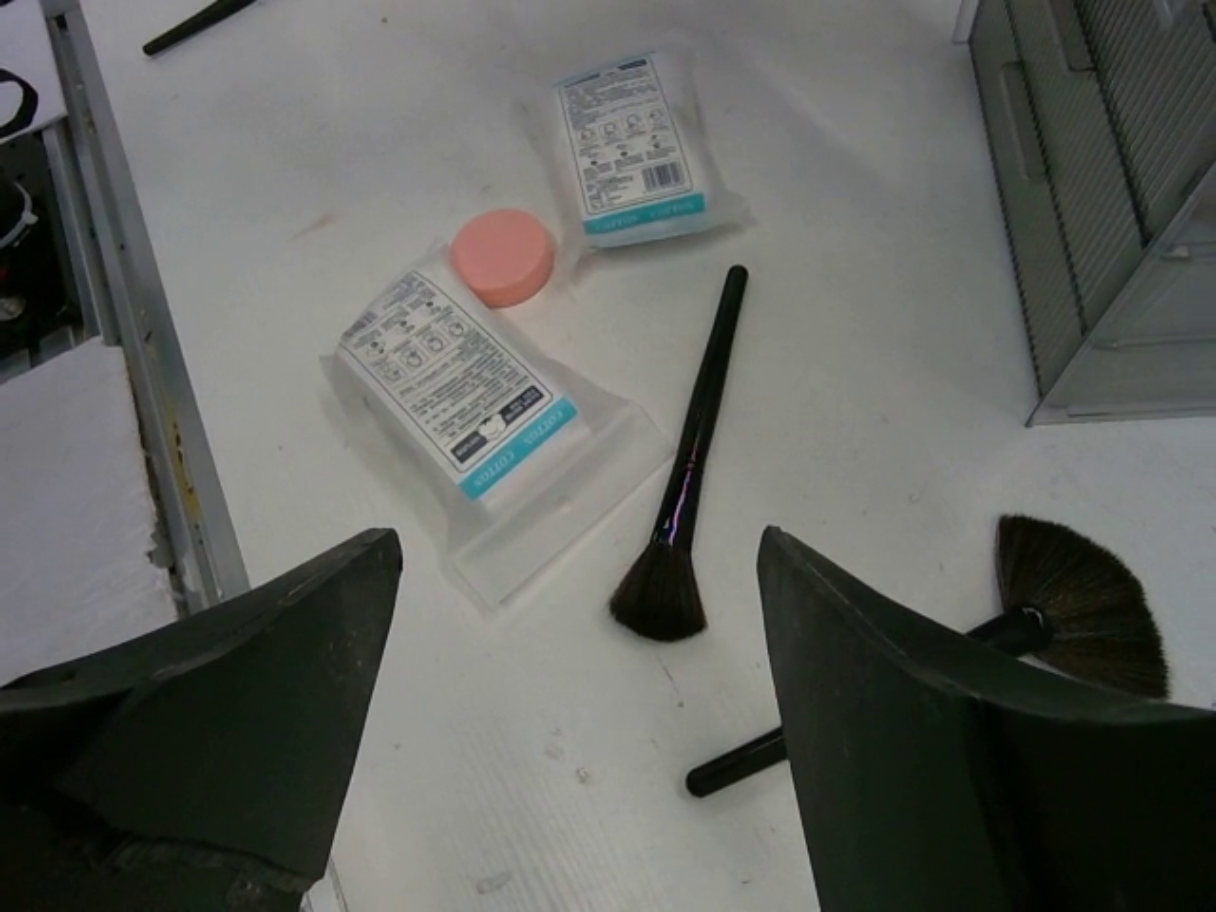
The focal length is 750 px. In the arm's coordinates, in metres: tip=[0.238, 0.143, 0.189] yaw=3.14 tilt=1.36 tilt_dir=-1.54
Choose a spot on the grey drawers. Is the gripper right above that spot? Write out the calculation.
Grey drawers: at (1102, 190)
Spot straight below the gripper: (658, 701)
Offset right in the image ≈ 0.171 m
Offset up in the image ≈ 0.155 m
Image right, in the arm's axes = (cos(yaw), sin(yaw)) = (cos(3.14), sin(3.14)) = (-1.000, 0.002)
Image up, in the arm's axes = (-sin(yaw), cos(yaw)) = (-0.002, -1.000)
Move = offset right × image right + offset up × image up = 0.171 × (-1.000, 0.002) + 0.155 × (-0.002, -1.000) = (-0.171, -0.155) m
Goal = tip + move = (0.238, 0.143) + (-0.171, -0.155) = (0.067, -0.012) m
Distance to move = √((-0.171)² + (-0.155)²) = 0.231 m
Lined up (within 0.02 m)? 0.231 ≥ 0.02, so no
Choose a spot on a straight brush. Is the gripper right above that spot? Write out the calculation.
Straight brush: at (688, 475)
Spot straight below the gripper: (658, 701)
Offset right in the image ≈ 0.017 m
Offset up in the image ≈ 0.096 m
Image right, in the arm's axes = (cos(yaw), sin(yaw)) = (cos(3.14), sin(3.14)) = (-1.000, 0.002)
Image up, in the arm's axes = (-sin(yaw), cos(yaw)) = (-0.002, -1.000)
Move = offset right × image right + offset up × image up = 0.017 × (-1.000, 0.002) + 0.096 × (-0.002, -1.000) = (-0.017, -0.096) m
Goal = tip + move = (0.238, 0.143) + (-0.017, -0.096) = (0.221, 0.047) m
Distance to move = √((-0.017)² + (-0.096)²) = 0.097 m
Lined up (within 0.02 m)? 0.097 ≥ 0.02, so no
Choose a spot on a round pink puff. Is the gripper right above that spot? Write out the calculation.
Round pink puff: at (504, 257)
Spot straight below the gripper: (658, 701)
Offset right in the image ≈ -0.075 m
Offset up in the image ≈ 0.227 m
Image right, in the arm's axes = (cos(yaw), sin(yaw)) = (cos(3.14), sin(3.14)) = (-1.000, 0.002)
Image up, in the arm's axes = (-sin(yaw), cos(yaw)) = (-0.002, -1.000)
Move = offset right × image right + offset up × image up = -0.075 × (-1.000, 0.002) + 0.227 × (-0.002, -1.000) = (0.075, -0.227) m
Goal = tip + move = (0.238, 0.143) + (0.075, -0.227) = (0.313, -0.084) m
Distance to move = √(0.075² + (-0.227)²) = 0.239 m
Lined up (within 0.02 m)? 0.239 ≥ 0.02, so no
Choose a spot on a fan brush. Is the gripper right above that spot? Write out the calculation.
Fan brush: at (1083, 605)
Spot straight below the gripper: (658, 701)
Offset right in the image ≈ 0.164 m
Offset up in the image ≈ 0.030 m
Image right, in the arm's axes = (cos(yaw), sin(yaw)) = (cos(3.14), sin(3.14)) = (-1.000, 0.002)
Image up, in the arm's axes = (-sin(yaw), cos(yaw)) = (-0.002, -1.000)
Move = offset right × image right + offset up × image up = 0.164 × (-1.000, 0.002) + 0.030 × (-0.002, -1.000) = (-0.164, -0.030) m
Goal = tip + move = (0.238, 0.143) + (-0.164, -0.030) = (0.074, 0.113) m
Distance to move = √((-0.164)² + (-0.030)²) = 0.167 m
Lined up (within 0.02 m)? 0.167 ≥ 0.02, so no
